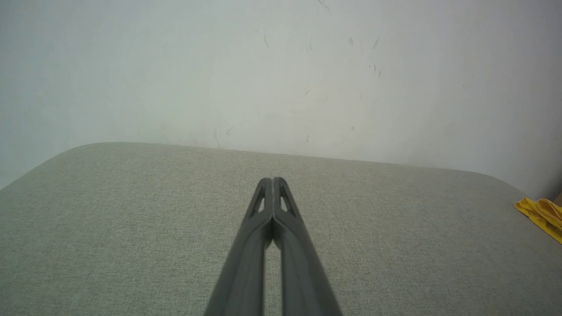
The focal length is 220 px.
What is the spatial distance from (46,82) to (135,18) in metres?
0.31

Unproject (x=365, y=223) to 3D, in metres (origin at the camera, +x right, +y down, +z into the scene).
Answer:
(0.117, 0.096, 0.290)

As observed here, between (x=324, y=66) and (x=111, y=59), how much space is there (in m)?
0.52

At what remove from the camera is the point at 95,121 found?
58.4cm

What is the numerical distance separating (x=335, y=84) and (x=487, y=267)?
45.9cm

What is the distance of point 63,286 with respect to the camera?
0.618ft

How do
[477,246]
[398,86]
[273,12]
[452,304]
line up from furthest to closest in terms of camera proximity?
1. [398,86]
2. [273,12]
3. [477,246]
4. [452,304]

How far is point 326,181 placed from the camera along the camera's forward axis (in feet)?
1.24

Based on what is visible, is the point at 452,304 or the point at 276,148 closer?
the point at 452,304

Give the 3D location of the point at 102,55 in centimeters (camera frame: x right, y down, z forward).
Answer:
(-42.4, -23.6, 50.3)

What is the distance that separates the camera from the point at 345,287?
21.2 centimetres

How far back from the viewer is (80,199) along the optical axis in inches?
11.33

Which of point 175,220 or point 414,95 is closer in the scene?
point 175,220

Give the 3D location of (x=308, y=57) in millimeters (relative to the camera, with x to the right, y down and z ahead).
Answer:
(71, -234, 526)

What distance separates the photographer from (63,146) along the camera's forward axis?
617 millimetres

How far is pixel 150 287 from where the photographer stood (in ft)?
0.63

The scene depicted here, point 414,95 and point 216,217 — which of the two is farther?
point 414,95

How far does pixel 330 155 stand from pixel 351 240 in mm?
420

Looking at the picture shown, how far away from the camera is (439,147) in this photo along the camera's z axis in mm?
668

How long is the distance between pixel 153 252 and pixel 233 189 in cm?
13.2

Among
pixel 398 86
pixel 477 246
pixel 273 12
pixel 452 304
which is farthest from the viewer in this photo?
pixel 398 86

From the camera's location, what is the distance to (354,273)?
0.23m

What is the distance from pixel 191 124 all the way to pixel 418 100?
2.082 ft
